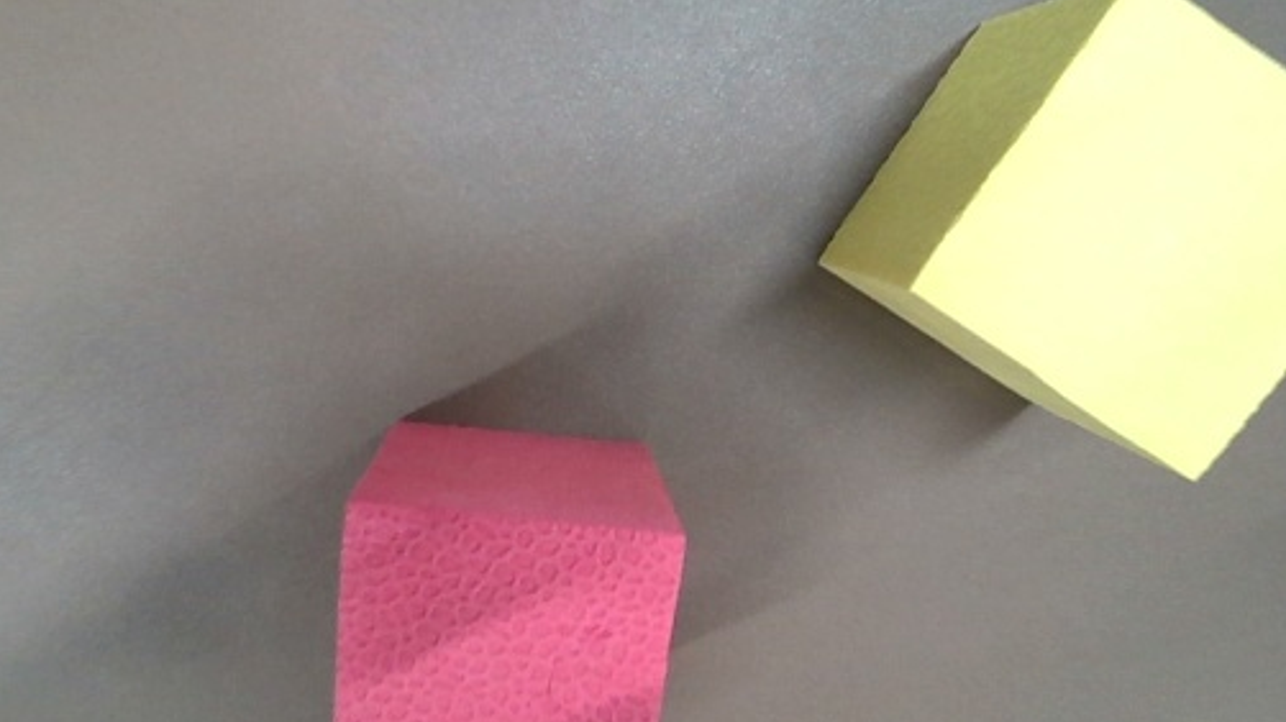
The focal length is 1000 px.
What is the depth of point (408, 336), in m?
0.23
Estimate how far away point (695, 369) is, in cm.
22.7
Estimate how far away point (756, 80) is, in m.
0.21
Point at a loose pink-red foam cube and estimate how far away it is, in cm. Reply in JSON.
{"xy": [503, 625], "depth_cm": 17.6}
